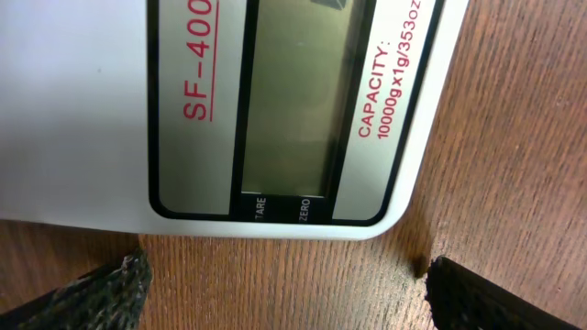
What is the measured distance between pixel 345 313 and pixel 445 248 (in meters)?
0.041

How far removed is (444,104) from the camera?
8.2 cm

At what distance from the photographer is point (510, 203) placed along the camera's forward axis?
93mm

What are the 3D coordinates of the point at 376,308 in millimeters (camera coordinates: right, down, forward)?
(29, 51, 106)

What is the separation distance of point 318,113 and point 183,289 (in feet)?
0.254

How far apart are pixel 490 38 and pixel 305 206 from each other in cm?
6.4

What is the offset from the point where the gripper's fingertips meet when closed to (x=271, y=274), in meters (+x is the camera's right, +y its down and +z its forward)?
(-0.007, 0.003, 0.005)

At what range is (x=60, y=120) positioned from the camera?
0.187 ft

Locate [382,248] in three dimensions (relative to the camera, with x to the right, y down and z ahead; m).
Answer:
(0.029, 0.027, 0.098)

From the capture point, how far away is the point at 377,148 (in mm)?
69

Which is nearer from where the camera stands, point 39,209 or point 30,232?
point 39,209

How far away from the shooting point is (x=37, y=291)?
99mm

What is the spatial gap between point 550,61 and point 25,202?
13.1 centimetres

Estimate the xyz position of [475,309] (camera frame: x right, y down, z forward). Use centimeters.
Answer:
(4.6, 3.6, 7.4)

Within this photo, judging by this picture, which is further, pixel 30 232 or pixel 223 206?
pixel 30 232

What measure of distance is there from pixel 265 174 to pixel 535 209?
0.290 ft

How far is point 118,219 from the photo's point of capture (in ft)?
0.215

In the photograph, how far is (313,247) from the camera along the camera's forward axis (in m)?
0.097

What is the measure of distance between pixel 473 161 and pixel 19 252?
0.472ft

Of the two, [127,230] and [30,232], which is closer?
[127,230]

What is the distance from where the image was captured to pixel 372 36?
0.197ft

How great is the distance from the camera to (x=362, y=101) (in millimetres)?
64

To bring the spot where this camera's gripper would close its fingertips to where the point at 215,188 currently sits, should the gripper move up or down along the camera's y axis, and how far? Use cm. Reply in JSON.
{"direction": "up", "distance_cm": 2.9}

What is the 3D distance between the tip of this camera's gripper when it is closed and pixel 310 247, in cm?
1.0

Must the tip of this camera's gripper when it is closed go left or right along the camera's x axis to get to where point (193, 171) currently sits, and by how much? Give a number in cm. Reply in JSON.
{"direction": "left", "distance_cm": 2.1}
